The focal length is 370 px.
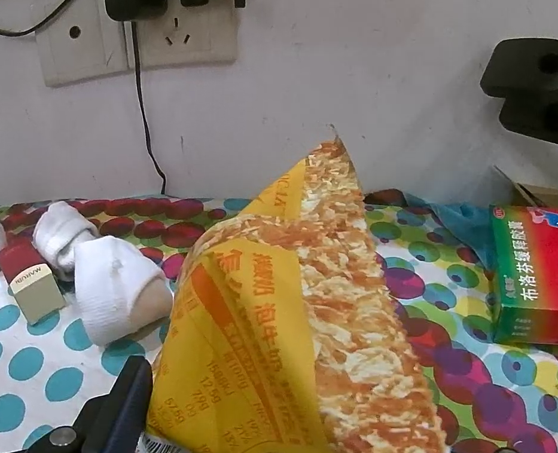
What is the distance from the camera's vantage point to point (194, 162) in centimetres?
29.9

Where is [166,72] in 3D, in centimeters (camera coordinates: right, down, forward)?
(-8.2, -12.1, 25.7)

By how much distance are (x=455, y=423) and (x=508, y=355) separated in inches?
2.32

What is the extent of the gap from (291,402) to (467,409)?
0.417 ft

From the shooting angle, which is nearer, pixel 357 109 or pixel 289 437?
pixel 289 437

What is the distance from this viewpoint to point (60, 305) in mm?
195

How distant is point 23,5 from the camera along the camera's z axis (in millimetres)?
216

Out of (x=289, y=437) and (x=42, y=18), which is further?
(x=42, y=18)

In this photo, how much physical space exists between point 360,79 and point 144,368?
24.1 centimetres

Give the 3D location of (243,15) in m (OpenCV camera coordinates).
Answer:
(-0.020, -0.153, 0.233)

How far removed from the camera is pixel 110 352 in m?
0.171

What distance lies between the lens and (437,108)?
261 millimetres

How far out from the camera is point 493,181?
0.946ft

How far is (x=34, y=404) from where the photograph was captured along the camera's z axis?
5.41 inches

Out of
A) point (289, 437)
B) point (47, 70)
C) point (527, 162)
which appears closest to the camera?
point (289, 437)

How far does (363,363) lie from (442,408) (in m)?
0.112

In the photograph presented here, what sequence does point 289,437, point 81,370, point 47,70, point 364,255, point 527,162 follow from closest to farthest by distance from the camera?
point 289,437
point 364,255
point 81,370
point 47,70
point 527,162

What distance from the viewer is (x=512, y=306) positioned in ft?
0.533

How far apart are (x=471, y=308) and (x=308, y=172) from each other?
0.513 ft

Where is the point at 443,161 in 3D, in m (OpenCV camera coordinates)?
(0.138, -0.057, 0.284)

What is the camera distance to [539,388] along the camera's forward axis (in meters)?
0.148

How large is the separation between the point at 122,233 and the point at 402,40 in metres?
0.258

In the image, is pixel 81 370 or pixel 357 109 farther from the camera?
pixel 357 109
